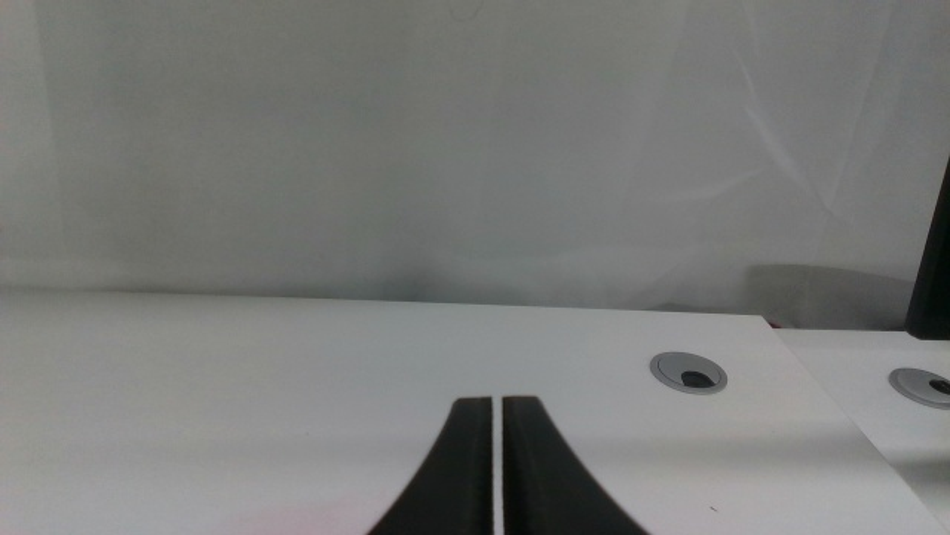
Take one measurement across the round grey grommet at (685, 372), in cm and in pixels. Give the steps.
Physical size: about 5.6 cm
Edge pixels: (651, 367), (726, 379)
Apparent size = sqrt((726 - 651)^2 + (379 - 367)^2) = 76 px
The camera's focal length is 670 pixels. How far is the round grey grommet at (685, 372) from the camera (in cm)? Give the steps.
Distance from the camera = focal length * physical size / apparent size = 670 * 5.6 / 76 = 49.4 cm
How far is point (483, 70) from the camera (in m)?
0.540
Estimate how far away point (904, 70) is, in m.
0.595
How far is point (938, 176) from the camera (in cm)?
64.6
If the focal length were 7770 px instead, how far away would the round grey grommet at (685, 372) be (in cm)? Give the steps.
Distance from the camera = focal length * physical size / apparent size = 7770 * 5.6 / 76 = 572.5 cm
